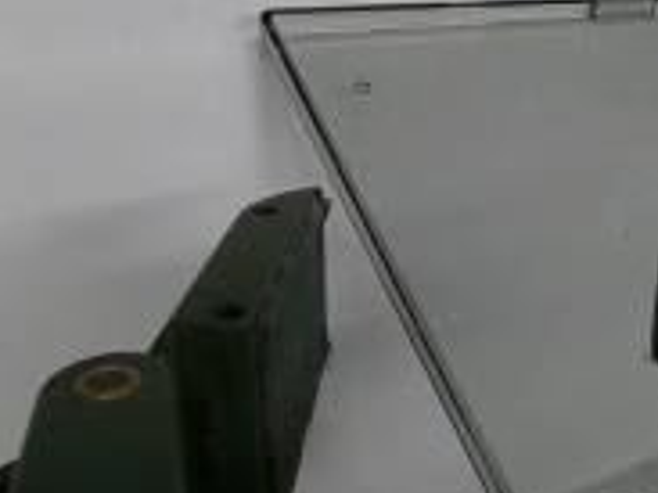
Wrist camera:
The spot at pixel (357, 275) nearer to the lens than the spot at pixel (519, 84)? Format: JSON
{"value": true}
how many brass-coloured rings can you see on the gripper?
just one
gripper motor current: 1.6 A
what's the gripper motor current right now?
the gripper motor current is 1.6 A.
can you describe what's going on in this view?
a dark gripper part pokes in from the lower left over a plain pale surface. a flat see-through thing with a dark, shiny edge and a rounded corner takes up much of the right side.
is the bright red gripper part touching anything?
the gripper part isn't bright red, it's a very dark greenish grey.
